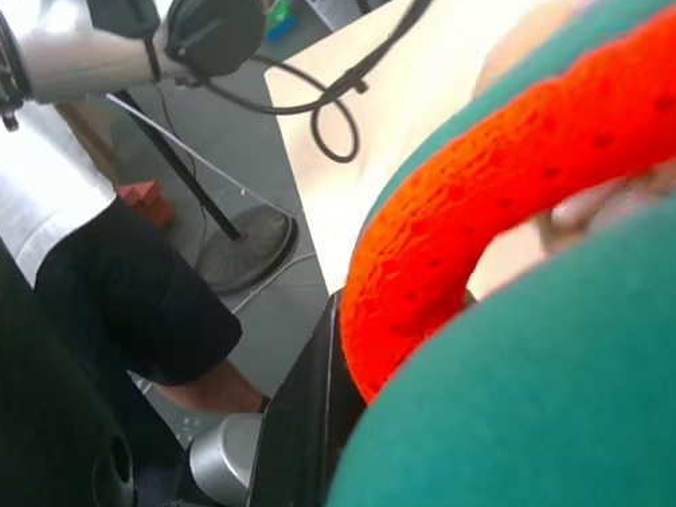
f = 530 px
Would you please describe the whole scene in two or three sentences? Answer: A bright orange, curved, textured piece and smooth teal shapes fill the right side of the view, in front of a pale tabletop. On the left, a person in a white top and dark shorts is near a stand with a round base on a grey floor. Part of a mechanical arm and a looped dark cable appear near the top.
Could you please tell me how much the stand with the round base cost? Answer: I'm sorry, but I can't tell its price from the photo.
depth of the orange strap located at 543,179
Answer in a sentence. Answer: The range from the camera to the orange strap located at 543,179 is 6.0 centimeters.
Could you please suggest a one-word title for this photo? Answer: Workshop
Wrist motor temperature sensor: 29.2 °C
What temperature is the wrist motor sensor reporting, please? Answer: 29.2 °C
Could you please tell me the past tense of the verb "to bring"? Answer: Brought
Pixel 225,43 — depth? Answer in a sentence. Answer: Looking through the camera, pixel 225,43 is about 32.9 centimeters away.
